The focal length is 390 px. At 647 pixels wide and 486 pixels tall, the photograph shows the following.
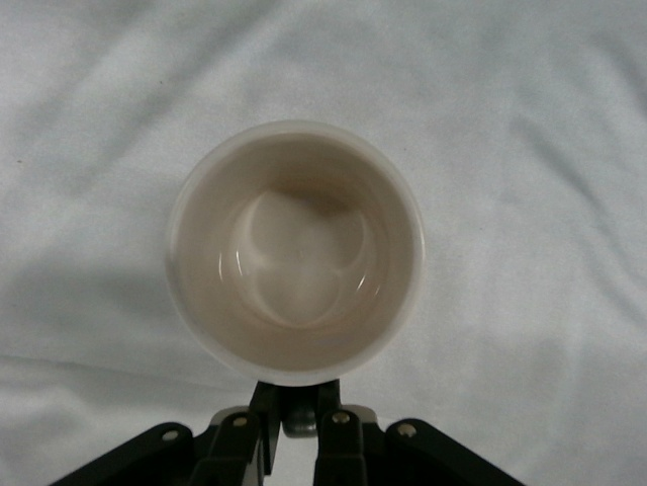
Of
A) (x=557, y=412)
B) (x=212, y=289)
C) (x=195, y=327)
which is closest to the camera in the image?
(x=195, y=327)

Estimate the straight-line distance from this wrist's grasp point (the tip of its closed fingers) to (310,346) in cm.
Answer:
2.0

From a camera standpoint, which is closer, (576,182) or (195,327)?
(195,327)

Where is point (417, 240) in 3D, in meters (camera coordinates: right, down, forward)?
(0.053, -0.002, 0.229)

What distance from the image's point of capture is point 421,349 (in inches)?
9.33

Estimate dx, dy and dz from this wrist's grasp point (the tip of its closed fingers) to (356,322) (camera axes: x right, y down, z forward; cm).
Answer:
(2.6, -2.1, 3.2)

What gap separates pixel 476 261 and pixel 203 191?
168 millimetres

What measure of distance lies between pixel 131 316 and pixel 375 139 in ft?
0.615

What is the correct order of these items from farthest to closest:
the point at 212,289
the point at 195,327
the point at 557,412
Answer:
the point at 557,412, the point at 212,289, the point at 195,327

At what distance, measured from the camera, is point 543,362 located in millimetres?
236

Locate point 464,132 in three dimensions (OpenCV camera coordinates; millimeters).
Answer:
(87, -71, 245)

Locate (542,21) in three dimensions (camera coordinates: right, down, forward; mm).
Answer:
(139, -143, 249)

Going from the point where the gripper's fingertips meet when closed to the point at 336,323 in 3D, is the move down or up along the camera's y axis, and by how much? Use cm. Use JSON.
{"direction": "up", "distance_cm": 2.0}

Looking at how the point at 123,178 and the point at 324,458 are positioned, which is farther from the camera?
the point at 123,178

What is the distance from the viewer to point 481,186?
243 mm

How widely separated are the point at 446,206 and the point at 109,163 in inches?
8.44

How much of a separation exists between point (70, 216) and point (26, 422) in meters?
0.129

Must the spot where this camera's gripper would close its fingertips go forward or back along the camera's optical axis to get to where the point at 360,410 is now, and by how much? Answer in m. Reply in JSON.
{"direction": "back", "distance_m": 0.031}

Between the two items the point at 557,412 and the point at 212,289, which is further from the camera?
the point at 557,412

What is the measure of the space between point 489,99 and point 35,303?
0.313 metres

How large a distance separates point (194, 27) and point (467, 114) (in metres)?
0.185

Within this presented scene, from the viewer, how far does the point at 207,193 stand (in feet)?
0.516

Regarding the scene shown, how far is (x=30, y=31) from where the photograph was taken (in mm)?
256

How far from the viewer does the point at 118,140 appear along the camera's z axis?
24.9 cm

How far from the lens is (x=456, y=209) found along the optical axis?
0.242 metres

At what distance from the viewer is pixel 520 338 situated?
0.237 m

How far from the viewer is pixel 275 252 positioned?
20.0 cm
